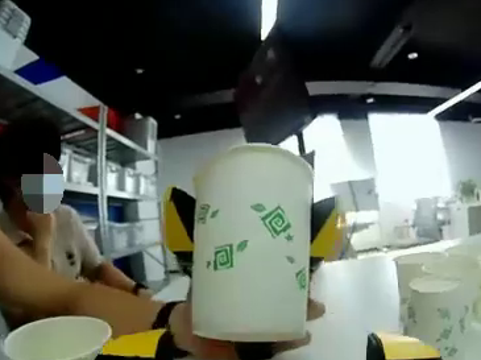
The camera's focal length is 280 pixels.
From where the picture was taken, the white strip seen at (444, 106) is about 4.3 m away.
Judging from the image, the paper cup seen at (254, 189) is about 0.1 m long.
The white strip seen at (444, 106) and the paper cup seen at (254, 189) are 5.7 m apart.
